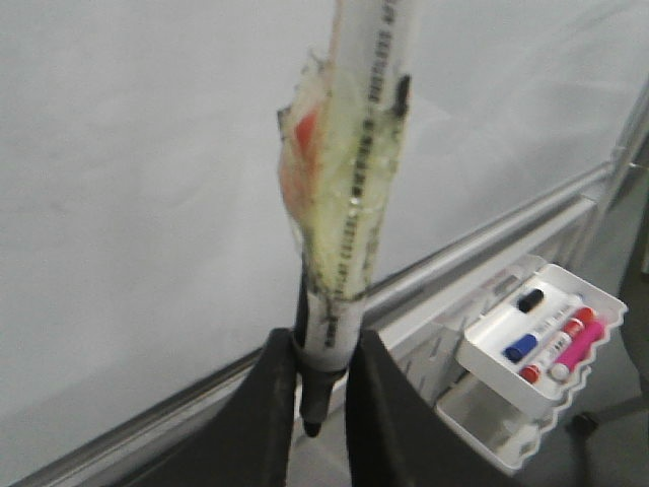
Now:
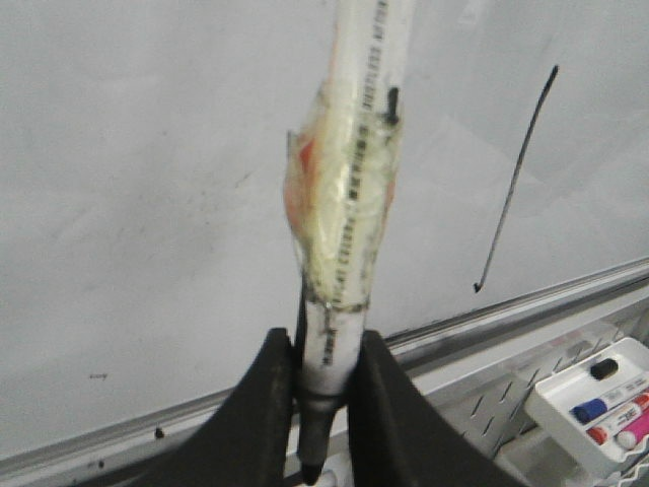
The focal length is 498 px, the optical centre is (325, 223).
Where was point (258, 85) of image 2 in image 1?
out of view
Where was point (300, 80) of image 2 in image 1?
out of view
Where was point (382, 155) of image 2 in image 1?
moved
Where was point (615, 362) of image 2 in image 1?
[540, 292]
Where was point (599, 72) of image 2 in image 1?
out of view
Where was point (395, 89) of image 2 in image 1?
moved
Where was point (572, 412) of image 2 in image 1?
[504, 353]
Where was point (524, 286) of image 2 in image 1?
[445, 235]
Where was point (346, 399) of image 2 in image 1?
on the gripper
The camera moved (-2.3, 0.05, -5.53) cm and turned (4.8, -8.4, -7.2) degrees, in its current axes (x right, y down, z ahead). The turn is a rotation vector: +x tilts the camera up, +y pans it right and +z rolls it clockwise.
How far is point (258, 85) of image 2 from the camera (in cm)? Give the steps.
Same point in image 1: out of view, so can't triangulate
Depth ≈ 14.6 cm
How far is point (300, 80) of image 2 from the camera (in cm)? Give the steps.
Same point in image 1: out of view, so can't triangulate
Depth ≈ 15.3 cm
